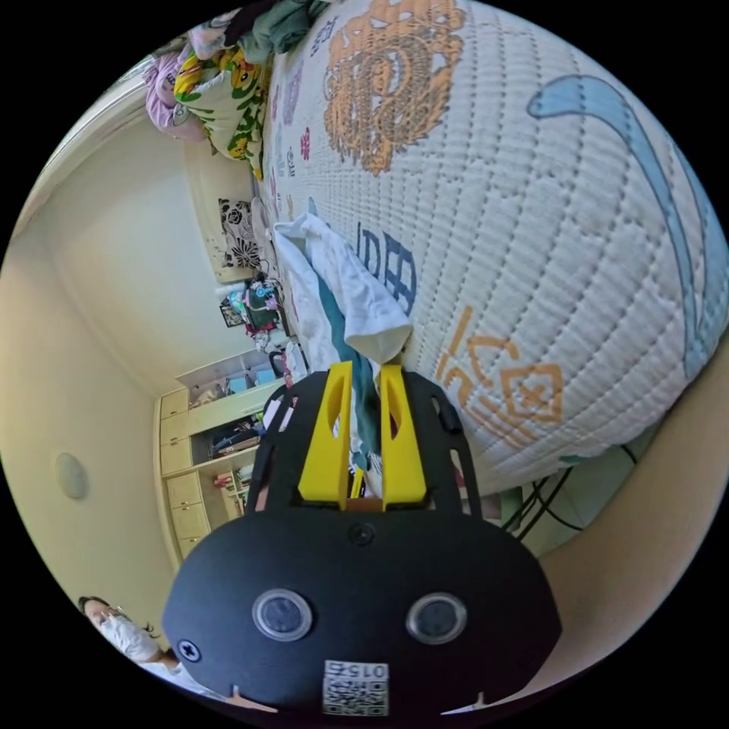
real distance the point at <404, 217> to the point at <420, 260>: 3 cm
the point at <213, 462> distance to camera: 231 cm
real distance the point at <213, 462> to the point at <428, 348>: 320 cm
proximity winner the point at <197, 301> vs the point at <394, 200>: The point at <394, 200>
distant one of the point at <420, 260>, the point at <257, 408>: The point at <257, 408>
the point at <404, 217> z-depth: 10 cm
camera depth of the point at <428, 348>: 13 cm
